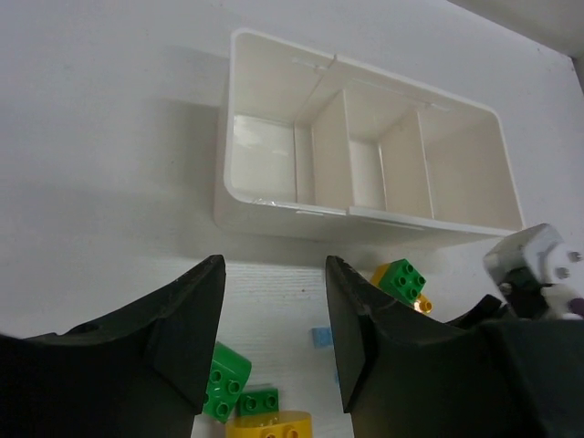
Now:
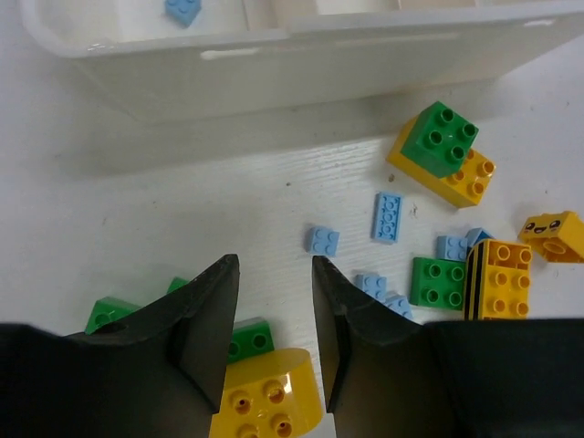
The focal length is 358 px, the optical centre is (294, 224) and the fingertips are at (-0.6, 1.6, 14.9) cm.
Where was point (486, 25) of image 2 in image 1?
[438, 229]
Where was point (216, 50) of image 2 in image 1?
[305, 211]
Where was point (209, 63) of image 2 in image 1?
[296, 214]
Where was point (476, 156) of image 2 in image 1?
[422, 297]
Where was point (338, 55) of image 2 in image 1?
[360, 224]
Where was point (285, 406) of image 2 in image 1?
out of view
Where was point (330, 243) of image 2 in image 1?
[325, 339]
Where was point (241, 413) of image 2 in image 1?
out of view
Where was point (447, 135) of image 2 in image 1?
[408, 281]
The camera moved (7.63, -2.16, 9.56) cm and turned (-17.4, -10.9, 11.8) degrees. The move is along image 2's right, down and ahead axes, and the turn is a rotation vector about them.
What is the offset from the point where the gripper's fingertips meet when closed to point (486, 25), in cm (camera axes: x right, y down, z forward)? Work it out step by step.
In image 1: (438, 229)
Lens distortion: too large to triangulate
Depth ≈ 15.5 cm
Right of the camera ≈ 8.5 cm
Down from the camera ≈ -8.7 cm
From the fingertips = (right, down, depth) − fingertips = (8.5, -8.7, 15.5) − (-0.6, 1.6, 14.9) = (9.1, -10.3, 0.6) cm
Between the fingers? no
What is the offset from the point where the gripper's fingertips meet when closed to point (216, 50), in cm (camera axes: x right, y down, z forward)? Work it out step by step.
In image 1: (305, 211)
Lens distortion: small
Without the rotation = (305, 211) rotated by (17.4, 10.9, -11.8) degrees = (362, 86)
Parallax in x = 362 − 216 = 146 px
Pixels from centre = 362 − 294 = 68 px
Depth = (focal length × move right − pixels from centre × move ahead) / parallax = (358 × 7.63 − 68 × 9.56) / 146 = (2731.54 − 650.08) / 146 = 2081.46 / 146 = 14.3 cm
Right of the camera = (x − centre x) × depth / focal length = (216 − 294) × 14.3 / 358 = -3.1 cm
Down from the camera = (y − centre y) × depth / focal length = (50 − 224) × 14.3 / 358 = -7.0 cm
From the fingertips = (right, down, depth) − fingertips = (-3.1, -7.0, 14.3) − (-0.6, 1.6, 14.9) = (-2.5, -8.6, -0.6) cm
Between the fingers? no
